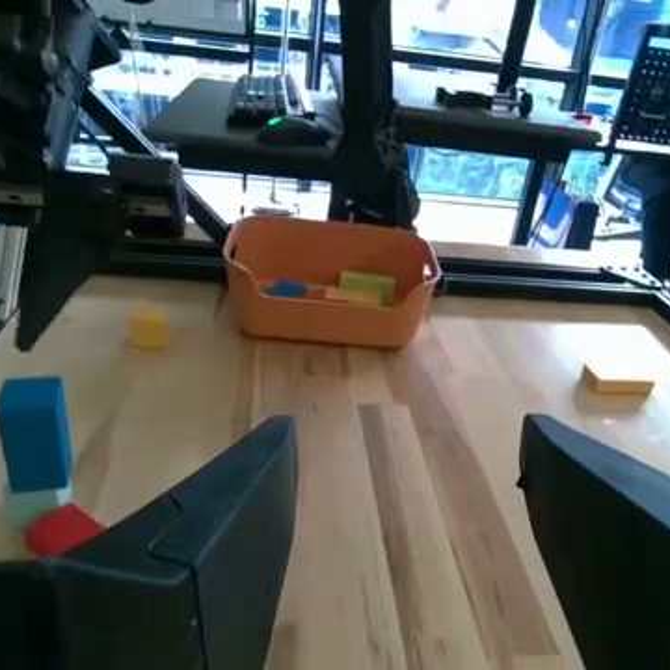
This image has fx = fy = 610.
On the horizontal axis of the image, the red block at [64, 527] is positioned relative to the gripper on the left.
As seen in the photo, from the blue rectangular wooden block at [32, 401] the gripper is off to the right.
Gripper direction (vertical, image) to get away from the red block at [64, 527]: up.
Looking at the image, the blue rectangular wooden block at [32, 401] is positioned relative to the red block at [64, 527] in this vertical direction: up.
